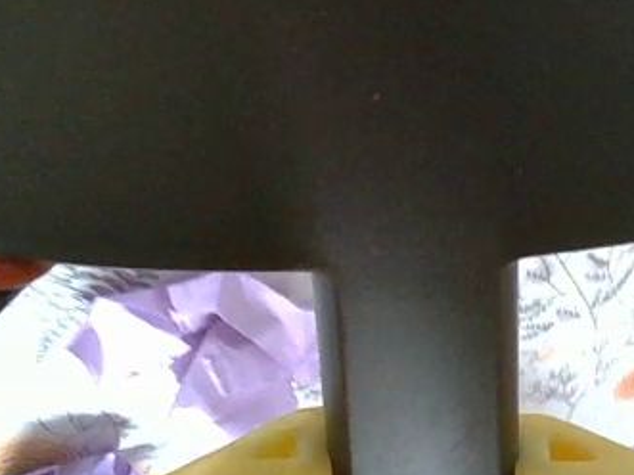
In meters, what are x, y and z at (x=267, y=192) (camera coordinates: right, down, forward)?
(-0.004, -0.004, 0.062)

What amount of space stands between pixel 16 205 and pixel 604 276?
26.5 centimetres

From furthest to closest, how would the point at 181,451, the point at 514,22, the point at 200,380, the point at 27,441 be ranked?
the point at 181,451 → the point at 27,441 → the point at 200,380 → the point at 514,22

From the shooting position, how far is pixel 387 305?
6.6 centimetres

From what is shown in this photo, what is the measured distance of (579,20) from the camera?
0.053 metres

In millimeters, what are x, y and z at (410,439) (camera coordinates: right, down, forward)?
(9, 19, 71)

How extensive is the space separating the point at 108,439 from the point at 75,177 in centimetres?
20.3

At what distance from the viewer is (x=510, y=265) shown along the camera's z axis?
65 mm

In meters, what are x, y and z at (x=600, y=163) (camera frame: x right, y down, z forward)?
(0.023, -0.006, 0.058)

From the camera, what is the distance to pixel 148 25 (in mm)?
56

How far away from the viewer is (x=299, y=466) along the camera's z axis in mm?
81

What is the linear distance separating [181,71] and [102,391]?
191 mm

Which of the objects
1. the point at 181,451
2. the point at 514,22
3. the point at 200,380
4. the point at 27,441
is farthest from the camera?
the point at 181,451

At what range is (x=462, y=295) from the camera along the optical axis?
6.5 centimetres

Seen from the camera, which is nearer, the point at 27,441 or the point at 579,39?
the point at 579,39

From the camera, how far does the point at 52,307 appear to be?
0.659 feet

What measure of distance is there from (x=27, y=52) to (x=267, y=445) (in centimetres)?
4.9

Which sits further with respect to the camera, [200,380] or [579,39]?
[200,380]

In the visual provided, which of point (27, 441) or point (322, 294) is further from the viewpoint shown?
point (27, 441)

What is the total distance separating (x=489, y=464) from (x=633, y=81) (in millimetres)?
38

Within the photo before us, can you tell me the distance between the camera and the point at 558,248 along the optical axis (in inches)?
2.43

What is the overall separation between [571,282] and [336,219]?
0.241 m

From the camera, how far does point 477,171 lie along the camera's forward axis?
5.9 centimetres
